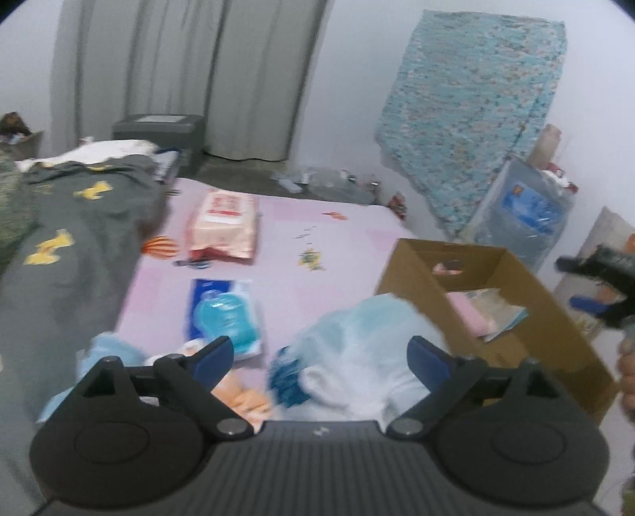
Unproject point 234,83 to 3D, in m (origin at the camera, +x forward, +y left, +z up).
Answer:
(1.903, 0.669, 1.454)

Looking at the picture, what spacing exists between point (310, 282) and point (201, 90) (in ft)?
7.20

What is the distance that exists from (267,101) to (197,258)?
207.4 cm

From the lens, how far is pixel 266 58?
1.81 meters

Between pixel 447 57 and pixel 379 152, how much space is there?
967 millimetres

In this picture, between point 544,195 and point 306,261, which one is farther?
point 544,195

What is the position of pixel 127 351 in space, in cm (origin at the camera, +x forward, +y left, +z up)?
(25.6, 20.4, -8.5)

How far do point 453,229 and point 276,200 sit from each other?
101.1 cm

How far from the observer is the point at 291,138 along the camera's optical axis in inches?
89.46

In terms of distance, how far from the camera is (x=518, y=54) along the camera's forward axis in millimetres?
826

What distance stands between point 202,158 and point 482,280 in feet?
7.40

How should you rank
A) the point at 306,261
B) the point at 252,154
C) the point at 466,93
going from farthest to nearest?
the point at 252,154, the point at 466,93, the point at 306,261

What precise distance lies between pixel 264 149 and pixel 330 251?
203.7cm

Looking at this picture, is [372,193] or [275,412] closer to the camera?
[275,412]

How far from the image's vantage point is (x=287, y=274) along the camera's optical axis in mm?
495

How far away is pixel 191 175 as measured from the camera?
1.77m

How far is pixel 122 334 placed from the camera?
0.991 feet

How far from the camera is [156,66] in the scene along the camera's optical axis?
1.64m

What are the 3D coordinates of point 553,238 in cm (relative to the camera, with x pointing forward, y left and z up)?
(75.6, -77.8, 10.6)

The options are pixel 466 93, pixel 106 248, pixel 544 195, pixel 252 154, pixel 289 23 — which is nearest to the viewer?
pixel 106 248

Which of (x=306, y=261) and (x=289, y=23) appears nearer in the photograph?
(x=306, y=261)

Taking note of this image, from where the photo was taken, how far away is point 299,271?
51.0 centimetres

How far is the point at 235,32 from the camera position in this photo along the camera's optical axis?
163.4 centimetres
